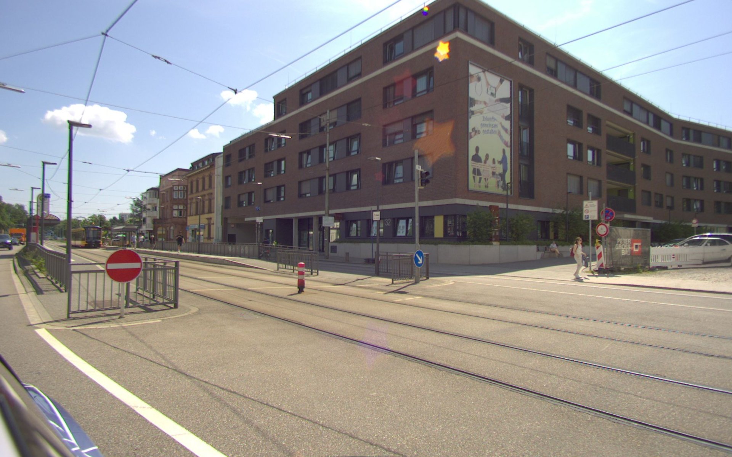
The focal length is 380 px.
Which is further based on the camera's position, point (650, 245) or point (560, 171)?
point (560, 171)

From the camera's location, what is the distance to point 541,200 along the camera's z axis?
98.2 feet

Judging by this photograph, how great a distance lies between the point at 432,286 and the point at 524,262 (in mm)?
14462

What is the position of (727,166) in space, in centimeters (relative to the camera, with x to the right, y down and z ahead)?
(5292, -845, 5478)

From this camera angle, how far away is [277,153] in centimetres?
4211

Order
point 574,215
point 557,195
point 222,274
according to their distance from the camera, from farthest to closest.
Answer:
point 557,195, point 574,215, point 222,274

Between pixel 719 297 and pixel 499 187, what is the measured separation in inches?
661

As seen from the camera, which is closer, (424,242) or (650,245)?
(650,245)

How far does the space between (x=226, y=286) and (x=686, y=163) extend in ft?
205

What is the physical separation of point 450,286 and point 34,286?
1222 cm

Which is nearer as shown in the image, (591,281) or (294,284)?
(294,284)

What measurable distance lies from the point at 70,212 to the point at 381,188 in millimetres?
21358

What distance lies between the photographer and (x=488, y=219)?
22802 mm

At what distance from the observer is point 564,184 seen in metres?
32.1

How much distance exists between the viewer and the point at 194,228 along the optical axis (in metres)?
64.0

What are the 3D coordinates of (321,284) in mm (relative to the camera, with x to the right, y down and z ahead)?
(-1338, 1909, 13064)

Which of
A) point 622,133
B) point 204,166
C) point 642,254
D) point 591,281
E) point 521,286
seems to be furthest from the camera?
point 204,166

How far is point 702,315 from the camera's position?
7.58 metres

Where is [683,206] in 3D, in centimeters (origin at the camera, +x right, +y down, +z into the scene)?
(4207, -266, 4952)

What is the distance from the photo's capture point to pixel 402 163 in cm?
2884

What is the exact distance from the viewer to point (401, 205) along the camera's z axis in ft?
90.9

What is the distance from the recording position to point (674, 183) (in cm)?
4898

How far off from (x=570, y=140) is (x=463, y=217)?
52.0 ft
